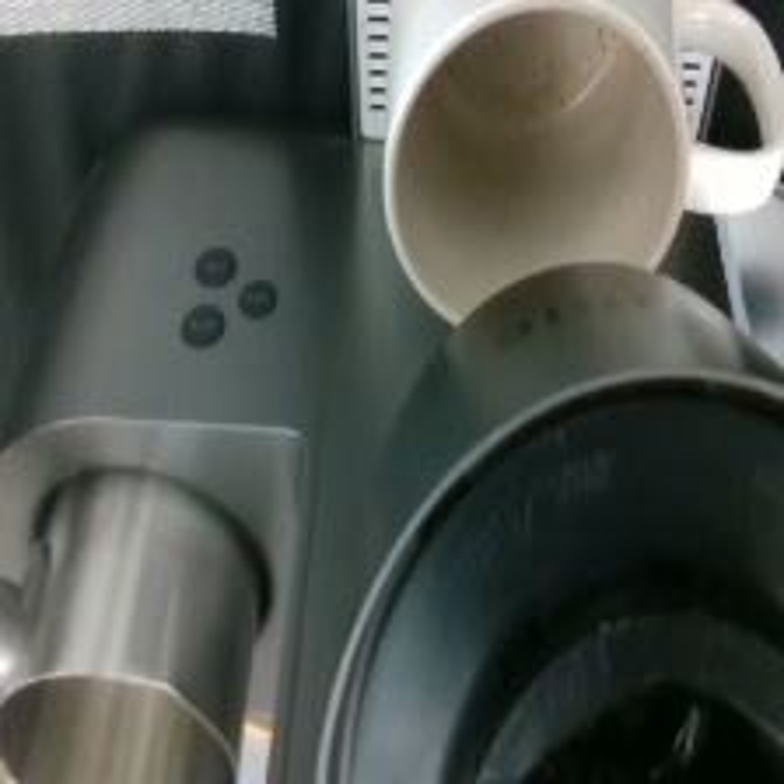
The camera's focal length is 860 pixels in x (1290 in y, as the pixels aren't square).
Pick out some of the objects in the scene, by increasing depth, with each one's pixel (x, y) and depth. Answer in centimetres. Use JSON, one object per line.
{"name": "metal cylinder", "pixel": [134, 663], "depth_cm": 29.3}
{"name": "white mug", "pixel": [526, 138], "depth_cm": 35.0}

